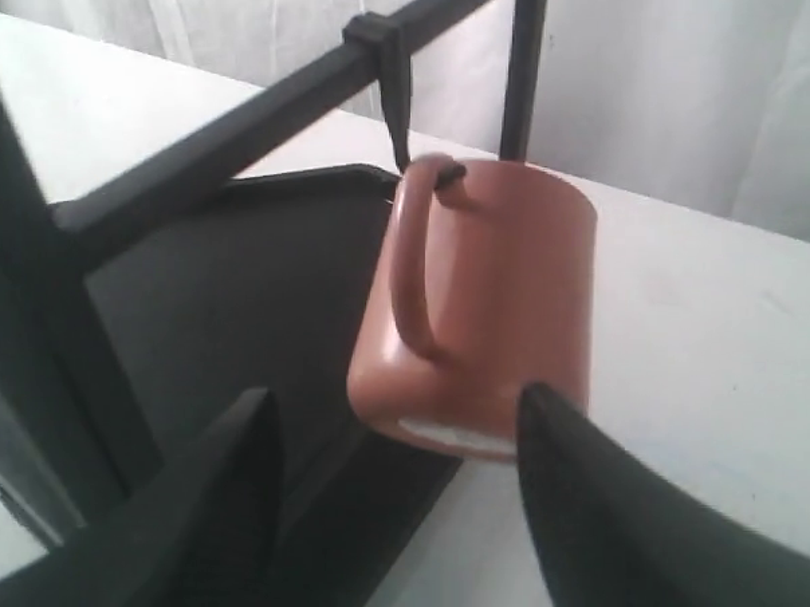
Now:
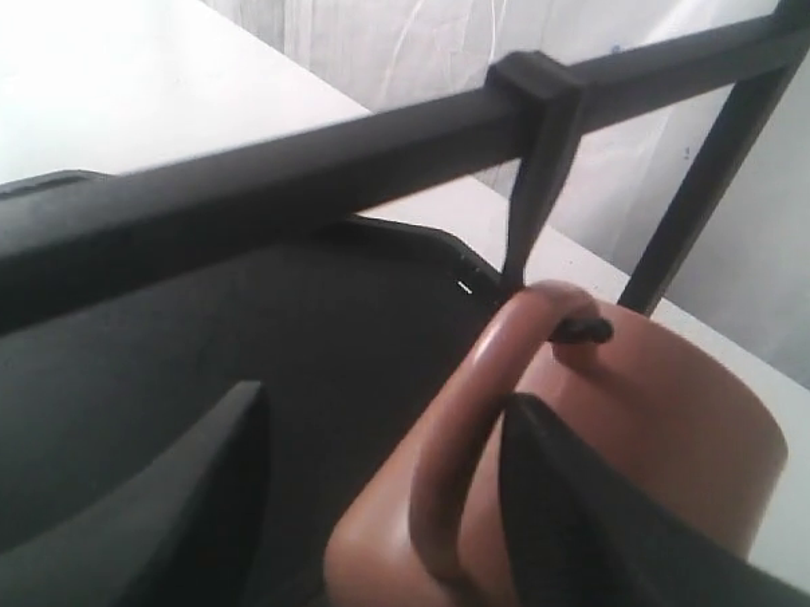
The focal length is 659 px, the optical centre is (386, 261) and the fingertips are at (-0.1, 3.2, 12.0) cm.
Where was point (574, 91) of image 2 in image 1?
[395, 31]
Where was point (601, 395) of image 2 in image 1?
[475, 221]
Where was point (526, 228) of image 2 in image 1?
[396, 126]
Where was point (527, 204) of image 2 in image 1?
[395, 113]
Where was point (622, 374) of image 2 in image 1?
[484, 202]
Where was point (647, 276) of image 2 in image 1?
[507, 146]
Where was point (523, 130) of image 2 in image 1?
[374, 64]
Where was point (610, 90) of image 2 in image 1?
[417, 24]
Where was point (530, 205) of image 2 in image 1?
[397, 113]
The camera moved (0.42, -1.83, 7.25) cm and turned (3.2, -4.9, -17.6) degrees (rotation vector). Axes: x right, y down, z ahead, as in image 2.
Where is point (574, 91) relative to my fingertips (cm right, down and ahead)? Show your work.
In image 1: (395, 31)
Lens distortion: small
With the camera's turn undone = (395, 31) rotated by (-3.2, 4.9, 17.6) degrees = (513, 91)
Shift in x = 513 − 574 = -61 px
Pixels from centre = 513 − 386 = 127 px
Depth = (focal length × move right − pixels from centre × move ahead) / shift = (659 × 0.42 − 127 × 7.25) / (-61) = (276.78 − 920.75) / (-61) = -643.97 / (-61) = 10.6 cm
Right of the camera = (x − centre x) × depth / focal length = (574 − 386) × 10.6 / 659 = 3.0 cm
Down from the camera = (y − centre y) × depth / focal length = (91 − 261) × 10.6 / 659 = -2.7 cm
From the fingertips = (right, down, depth) − fingertips = (3.0, -2.7, 10.6) − (-0.1, 3.2, 12.0) = (3.1, -5.9, -1.4) cm
Is that point where the fingertips would close? no
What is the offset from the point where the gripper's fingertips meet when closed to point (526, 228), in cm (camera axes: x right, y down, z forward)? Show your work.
In image 1: (396, 126)
Lens distortion: small
With the camera's turn undone = (396, 126) rotated by (-3.2, 4.9, 17.6) degrees = (486, 180)
Shift in y = 180 − 228 = -48 px
Pixels from centre = 180 − 261 = -81 px
Depth = (focal length × move down − pixels from centre × move ahead) / shift = (659 × (-1.83) − (-81) × 7.25) / (-48) = (-1205.97 − (-587.25)) / (-48) = -618.72 / (-48) = 12.9 cm
Right of the camera = (x − centre x) × depth / focal length = (526 − 386) × 12.9 / 659 = 2.7 cm
Down from the camera = (y − centre y) × depth / focal length = (228 − 261) × 12.9 / 659 = -0.6 cm
From the fingertips = (right, down, depth) − fingertips = (2.7, -0.6, 12.9) − (-0.1, 3.2, 12.0) = (2.8, -3.8, 0.9) cm
Is that point where the fingertips would close? no
